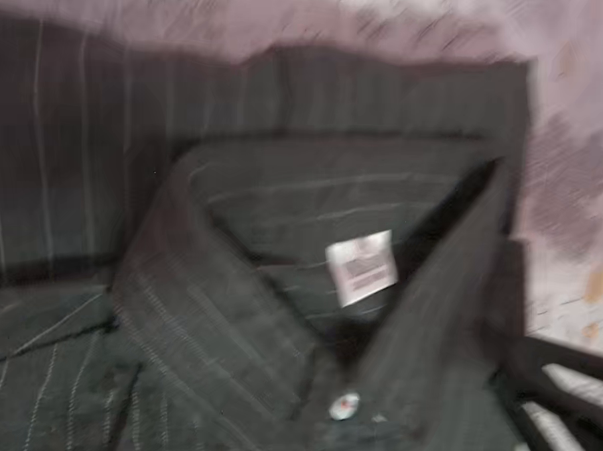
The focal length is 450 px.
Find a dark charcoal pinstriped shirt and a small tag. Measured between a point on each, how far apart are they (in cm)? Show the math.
Dark charcoal pinstriped shirt: pixel (113, 390), depth ≈ 14.8 cm
Small tag: pixel (361, 260), depth ≈ 17.4 cm
Difference in the image plane ≈ 9.4 cm
Depth difference = 17.4 - 14.8 = 2.6 cm
Distance = √(difference in the image plane² + depth difference²) = √(9.4² + 2.6²) = 9.8 cm
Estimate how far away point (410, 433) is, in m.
0.202
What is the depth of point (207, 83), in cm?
13.9
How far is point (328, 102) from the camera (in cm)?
15.7
